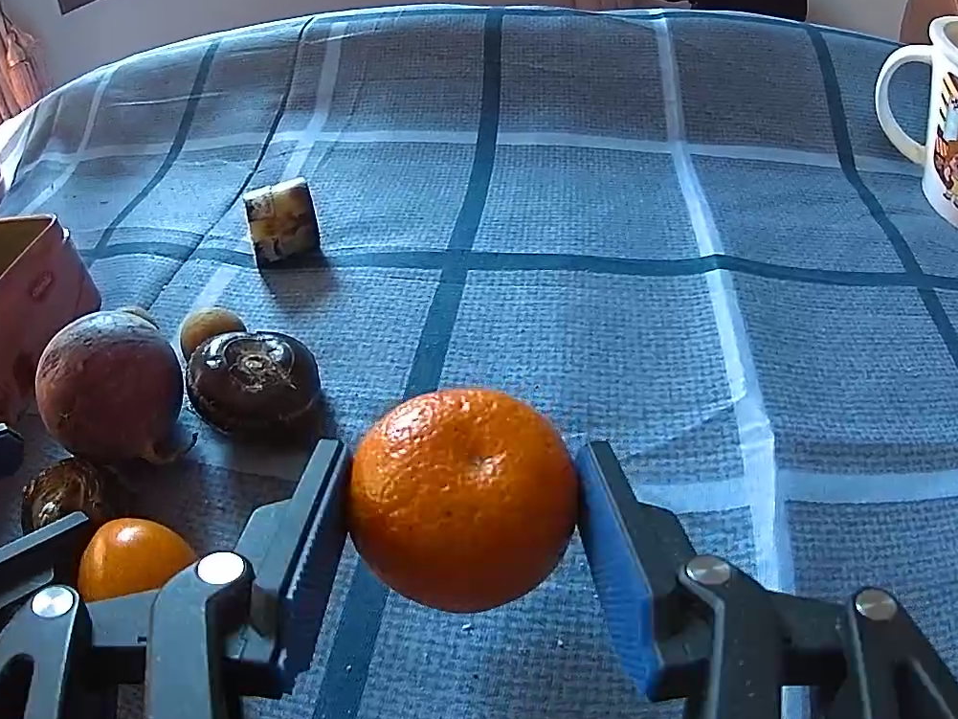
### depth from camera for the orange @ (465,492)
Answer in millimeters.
99 mm

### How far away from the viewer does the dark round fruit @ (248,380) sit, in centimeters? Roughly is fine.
16 cm

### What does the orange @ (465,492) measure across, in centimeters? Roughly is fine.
4 cm

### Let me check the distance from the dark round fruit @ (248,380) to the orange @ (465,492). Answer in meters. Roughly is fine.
0.09 m

